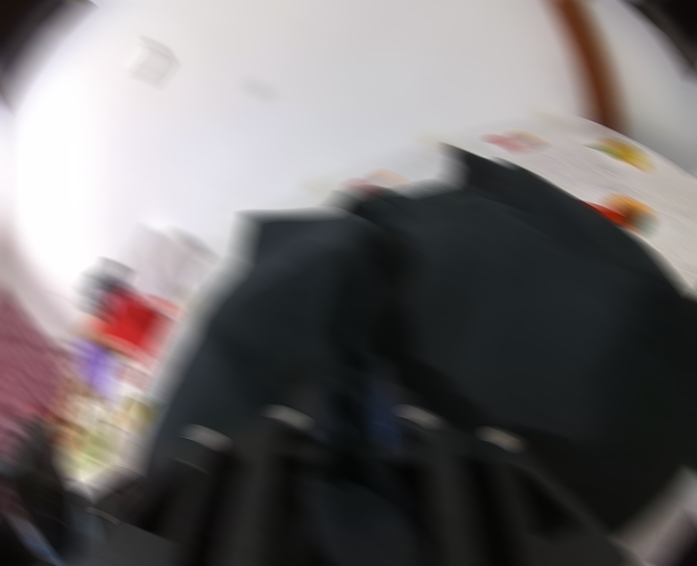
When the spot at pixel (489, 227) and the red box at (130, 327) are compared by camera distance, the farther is the red box at (130, 327).
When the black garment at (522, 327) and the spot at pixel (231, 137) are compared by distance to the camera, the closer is the black garment at (522, 327).
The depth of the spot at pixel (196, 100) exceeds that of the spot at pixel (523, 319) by 258 mm.
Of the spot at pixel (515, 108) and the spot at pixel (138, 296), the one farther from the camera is the spot at pixel (138, 296).
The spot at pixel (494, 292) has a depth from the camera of 130 mm.
